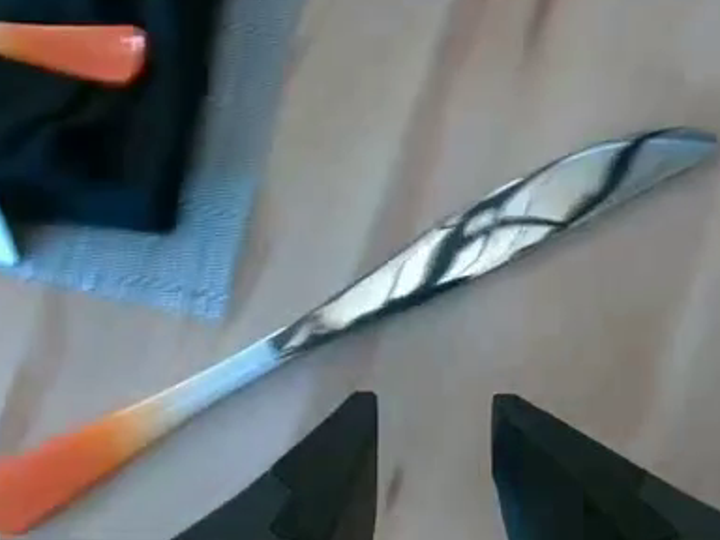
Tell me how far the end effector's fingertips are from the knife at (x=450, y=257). 0.067 metres from the fingertips.
